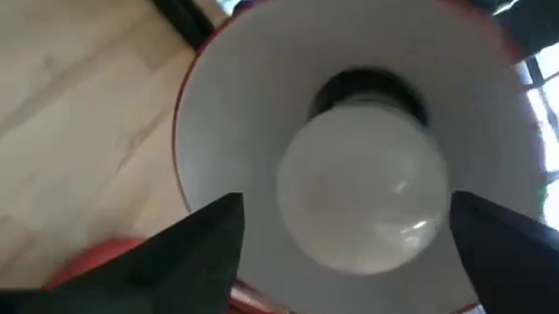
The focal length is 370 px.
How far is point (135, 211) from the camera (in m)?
0.381
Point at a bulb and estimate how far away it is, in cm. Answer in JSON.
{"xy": [365, 197], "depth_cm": 11.6}
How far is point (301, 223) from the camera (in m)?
0.120
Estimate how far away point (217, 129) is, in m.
0.153
